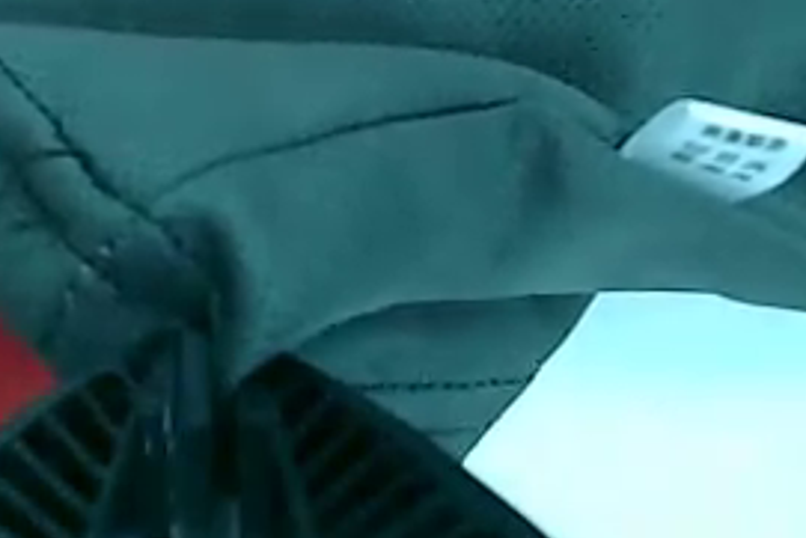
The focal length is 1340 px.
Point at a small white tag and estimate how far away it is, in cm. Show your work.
Location: (721, 144)
Endpoints: (633, 131), (801, 170)
Apparent span = √((801 - 633)² + (170 - 131)²) = 172 px
Actual span ≈ 2.2 cm
Depth = focal length · actual span / apparent span = 1340 · 2.2 / 172 = 17.1 cm
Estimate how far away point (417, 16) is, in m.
0.155
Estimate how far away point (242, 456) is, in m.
0.123
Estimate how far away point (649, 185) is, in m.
0.157
